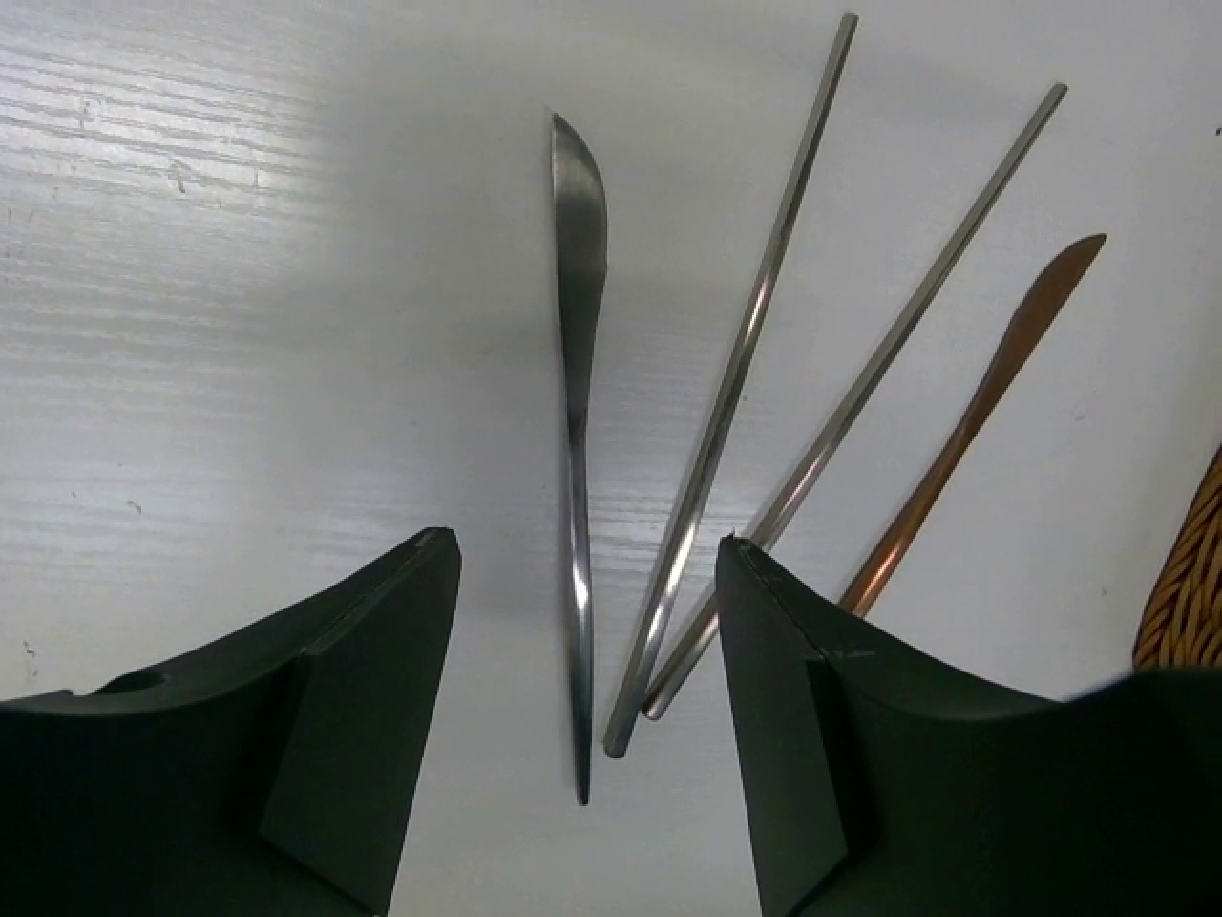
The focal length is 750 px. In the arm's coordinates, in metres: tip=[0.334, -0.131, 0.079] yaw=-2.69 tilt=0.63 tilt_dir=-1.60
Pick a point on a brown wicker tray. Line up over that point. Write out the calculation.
Brown wicker tray: at (1180, 621)
Going straight down, the gripper lands at: (516, 450)
Error right in the image ≈ 0.267 m
Error up in the image ≈ -0.095 m
Image right, in the arm's axes = (cos(yaw), sin(yaw)) = (cos(-2.69), sin(-2.69)) = (-0.900, -0.436)
Image up, in the arm's axes = (-sin(yaw), cos(yaw)) = (0.436, -0.900)
Move = error right × image right + error up × image up = 0.267 × (-0.900, -0.436) + (-0.095) × (0.436, -0.900) = (-0.282, -0.031) m
Goal = tip + move = (0.334, -0.131) + (-0.282, -0.031) = (0.052, -0.162) m
Distance to move = √((-0.282)² + (-0.031)²) = 0.284 m
Lined up to begin with (within 0.02 m)? 0.284 ≥ 0.02, so no
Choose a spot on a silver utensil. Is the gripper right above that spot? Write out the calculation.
Silver utensil: at (684, 520)
Going straight down, the gripper lands at: (516, 450)
Error right in the image ≈ 0.052 m
Error up in the image ≈ -0.028 m
Image right, in the arm's axes = (cos(yaw), sin(yaw)) = (cos(-2.69), sin(-2.69)) = (-0.900, -0.436)
Image up, in the arm's axes = (-sin(yaw), cos(yaw)) = (0.436, -0.900)
Move = error right × image right + error up × image up = 0.052 × (-0.900, -0.436) + (-0.028) × (0.436, -0.900) = (-0.059, 0.003) m
Goal = tip + move = (0.334, -0.131) + (-0.059, 0.003) = (0.275, -0.128) m
Distance to move = √((-0.059)² + 0.003²) = 0.059 m
Lined up (within 0.02 m)? 0.059 ≥ 0.02, so no
